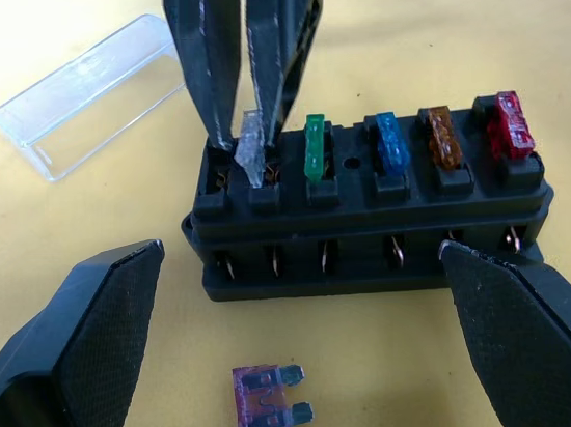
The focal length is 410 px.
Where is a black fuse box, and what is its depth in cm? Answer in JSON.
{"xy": [360, 231], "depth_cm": 10.6}
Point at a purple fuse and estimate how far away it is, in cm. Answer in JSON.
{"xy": [266, 419], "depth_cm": 10.0}
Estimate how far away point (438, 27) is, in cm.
19.5
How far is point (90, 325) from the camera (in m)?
0.065
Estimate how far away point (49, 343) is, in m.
0.060
